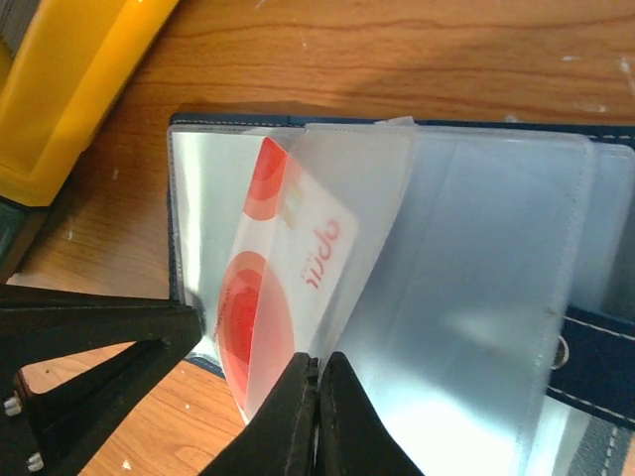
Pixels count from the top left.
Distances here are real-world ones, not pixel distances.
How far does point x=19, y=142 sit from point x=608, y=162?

18.3 cm

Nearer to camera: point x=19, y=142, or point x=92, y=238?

point x=19, y=142

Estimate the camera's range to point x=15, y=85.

13.0 cm

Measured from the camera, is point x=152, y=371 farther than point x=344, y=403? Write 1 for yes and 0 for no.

1

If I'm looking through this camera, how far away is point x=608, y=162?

8.1 cm

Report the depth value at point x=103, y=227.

19.2 cm

